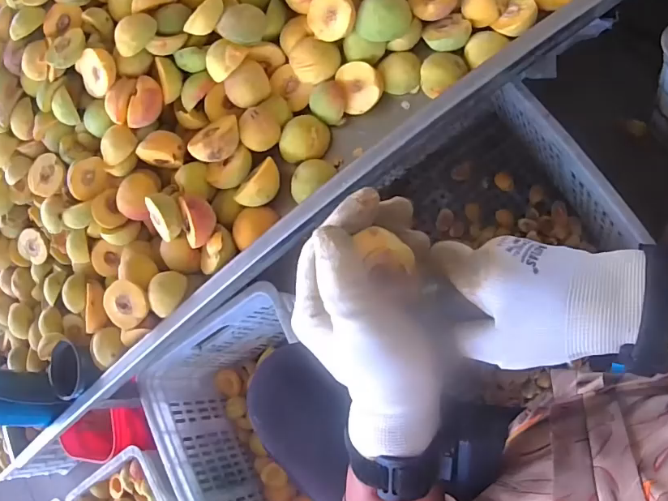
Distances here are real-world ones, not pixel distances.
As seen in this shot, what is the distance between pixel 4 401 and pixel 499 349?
74.5cm

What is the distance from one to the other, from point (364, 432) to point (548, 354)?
128 mm

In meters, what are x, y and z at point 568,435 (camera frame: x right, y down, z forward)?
(0.153, 0.125, 0.289)

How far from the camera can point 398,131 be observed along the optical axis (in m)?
0.515

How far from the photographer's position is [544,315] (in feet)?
0.851

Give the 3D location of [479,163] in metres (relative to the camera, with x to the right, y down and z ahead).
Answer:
(0.271, -0.164, 0.902)

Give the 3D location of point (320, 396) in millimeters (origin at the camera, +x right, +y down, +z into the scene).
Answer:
(-14, 134, 444)

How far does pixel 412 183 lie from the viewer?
0.987 m

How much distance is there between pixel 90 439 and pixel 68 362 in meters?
0.431

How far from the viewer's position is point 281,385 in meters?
0.458

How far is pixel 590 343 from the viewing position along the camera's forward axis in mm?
255

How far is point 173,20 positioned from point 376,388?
20.85 inches

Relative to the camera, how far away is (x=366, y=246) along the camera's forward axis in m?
0.293

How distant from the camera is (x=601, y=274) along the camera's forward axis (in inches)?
10.00

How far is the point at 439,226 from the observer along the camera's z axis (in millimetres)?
915

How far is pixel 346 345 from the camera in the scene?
0.942 feet
